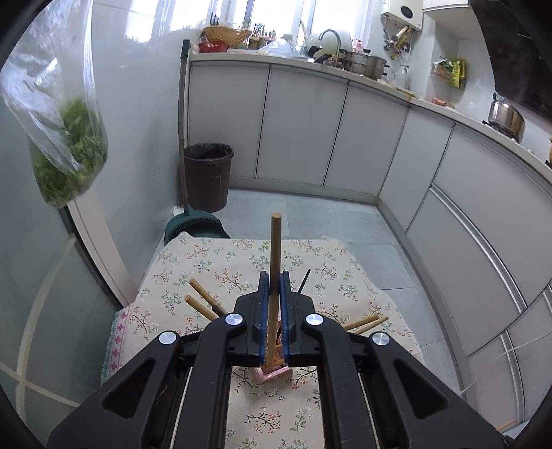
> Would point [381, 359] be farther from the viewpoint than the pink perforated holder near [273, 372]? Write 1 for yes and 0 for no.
0
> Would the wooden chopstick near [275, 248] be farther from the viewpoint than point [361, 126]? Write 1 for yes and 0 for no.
0
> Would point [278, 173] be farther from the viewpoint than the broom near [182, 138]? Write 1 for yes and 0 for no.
1
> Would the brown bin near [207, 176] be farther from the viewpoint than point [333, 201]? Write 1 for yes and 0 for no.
0
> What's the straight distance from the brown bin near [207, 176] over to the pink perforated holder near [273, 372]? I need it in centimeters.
roughly 84.4 centimeters
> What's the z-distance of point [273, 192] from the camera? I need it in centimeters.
roughly 127.4 centimeters
